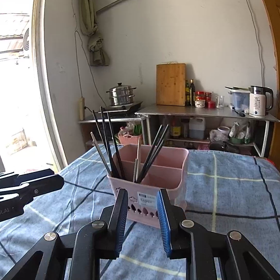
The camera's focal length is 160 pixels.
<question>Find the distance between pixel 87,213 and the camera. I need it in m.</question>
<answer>approx. 0.33 m</answer>
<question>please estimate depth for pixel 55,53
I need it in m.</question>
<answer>approx. 1.17 m</answer>
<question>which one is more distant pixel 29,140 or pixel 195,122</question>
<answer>pixel 29,140</answer>
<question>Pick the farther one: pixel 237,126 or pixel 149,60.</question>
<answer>pixel 149,60</answer>
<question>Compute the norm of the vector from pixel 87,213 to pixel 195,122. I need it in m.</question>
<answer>approx. 1.34 m</answer>
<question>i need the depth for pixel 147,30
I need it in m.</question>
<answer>approx. 1.41 m</answer>
